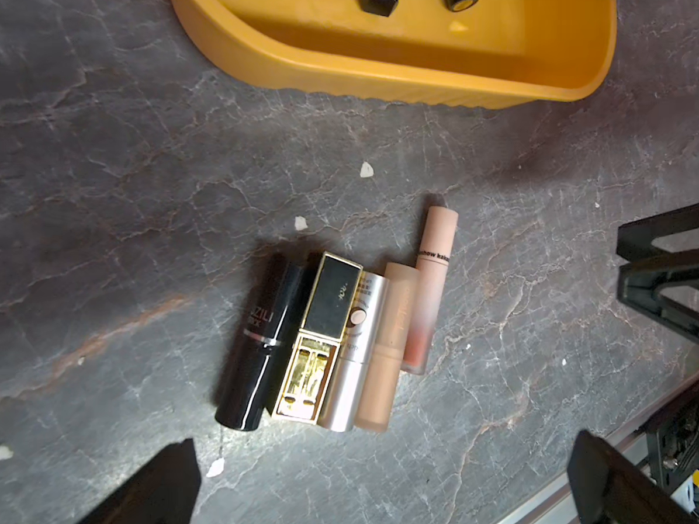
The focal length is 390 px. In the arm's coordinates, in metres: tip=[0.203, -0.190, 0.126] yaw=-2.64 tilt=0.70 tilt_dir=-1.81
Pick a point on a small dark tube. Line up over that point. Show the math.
Small dark tube: at (277, 308)
Going straight down, the gripper lands at: (277, 359)
Error right in the picture: about 0.001 m
Error up in the picture: about 0.022 m
Picture right, in the arm's axes = (cos(yaw), sin(yaw)) = (cos(-2.64), sin(-2.64)) = (-0.877, -0.481)
Picture up, in the arm's axes = (-sin(yaw), cos(yaw)) = (0.481, -0.877)
Move = error right * picture right + error up * picture up = 0.001 * (-0.877, -0.481) + 0.022 * (0.481, -0.877) = (0.010, -0.020) m
Goal = tip + move = (0.203, -0.190) + (0.010, -0.020) = (0.213, -0.210) m
Distance to move = sqrt(0.010^2 + (-0.020)^2) = 0.022 m
Lined up before the move (within 0.02 m)? 0.022 >= 0.02, so no
